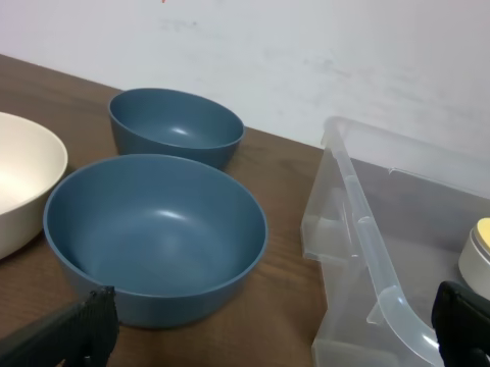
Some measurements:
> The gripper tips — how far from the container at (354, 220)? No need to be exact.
13 centimetres
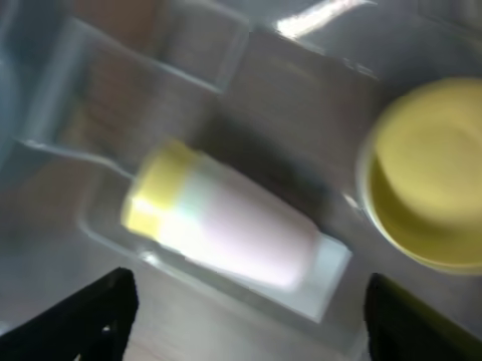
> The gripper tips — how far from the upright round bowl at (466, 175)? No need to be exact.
23 centimetres
